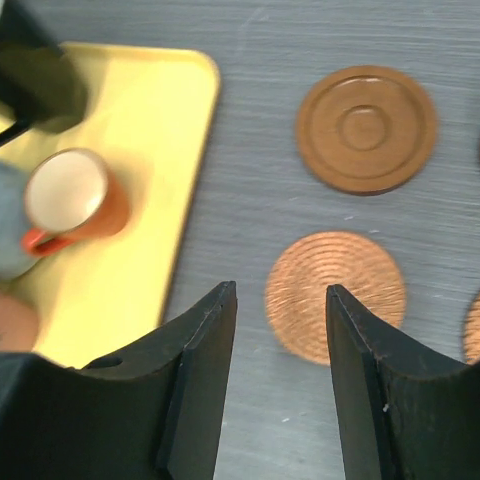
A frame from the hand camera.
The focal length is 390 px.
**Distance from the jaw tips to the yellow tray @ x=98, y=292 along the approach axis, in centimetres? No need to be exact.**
9 cm

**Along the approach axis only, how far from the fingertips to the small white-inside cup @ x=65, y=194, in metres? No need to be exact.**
0.12 m

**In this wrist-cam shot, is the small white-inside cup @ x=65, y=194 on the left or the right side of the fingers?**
left

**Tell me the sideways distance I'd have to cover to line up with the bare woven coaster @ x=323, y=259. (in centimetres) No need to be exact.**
right: 3 cm

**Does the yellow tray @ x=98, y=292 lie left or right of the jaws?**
left

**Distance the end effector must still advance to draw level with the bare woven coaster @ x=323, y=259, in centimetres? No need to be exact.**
10 cm

